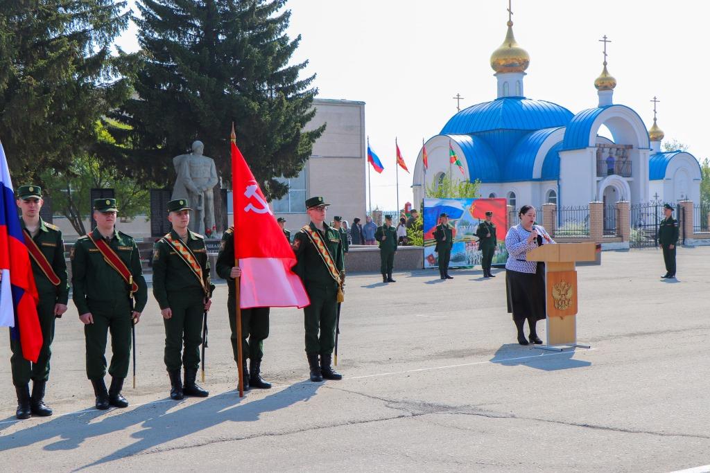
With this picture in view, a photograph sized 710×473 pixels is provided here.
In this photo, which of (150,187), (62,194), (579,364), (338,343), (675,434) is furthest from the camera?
(62,194)

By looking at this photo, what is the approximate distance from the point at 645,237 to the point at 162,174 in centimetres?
2687

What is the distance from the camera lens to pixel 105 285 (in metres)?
6.84

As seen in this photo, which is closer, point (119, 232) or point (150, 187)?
point (119, 232)

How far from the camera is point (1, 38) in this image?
1902 centimetres

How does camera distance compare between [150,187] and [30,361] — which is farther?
[150,187]

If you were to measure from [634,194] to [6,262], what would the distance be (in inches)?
2039

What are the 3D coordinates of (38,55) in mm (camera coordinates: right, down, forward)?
(-8375, -4788, 21766)

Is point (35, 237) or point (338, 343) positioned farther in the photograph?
point (338, 343)

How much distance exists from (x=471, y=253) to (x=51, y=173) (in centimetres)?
2545

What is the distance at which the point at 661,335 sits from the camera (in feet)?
34.8

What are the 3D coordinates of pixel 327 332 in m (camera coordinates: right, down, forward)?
(-0.27, 0.93, 8.02)

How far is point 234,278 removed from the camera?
747cm

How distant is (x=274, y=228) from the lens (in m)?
7.73

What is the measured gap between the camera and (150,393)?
755 centimetres

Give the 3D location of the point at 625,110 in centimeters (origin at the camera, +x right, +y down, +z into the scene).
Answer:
(1730, -806, 5256)

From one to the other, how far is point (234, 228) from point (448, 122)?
56.3 m

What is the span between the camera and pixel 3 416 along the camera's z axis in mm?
6637

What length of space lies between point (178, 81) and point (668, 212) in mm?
17236

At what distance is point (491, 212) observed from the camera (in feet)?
82.1

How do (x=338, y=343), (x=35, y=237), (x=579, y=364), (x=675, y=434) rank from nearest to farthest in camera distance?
1. (x=675, y=434)
2. (x=35, y=237)
3. (x=579, y=364)
4. (x=338, y=343)

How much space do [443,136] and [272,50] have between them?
29147 mm

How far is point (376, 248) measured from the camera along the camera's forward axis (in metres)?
26.1
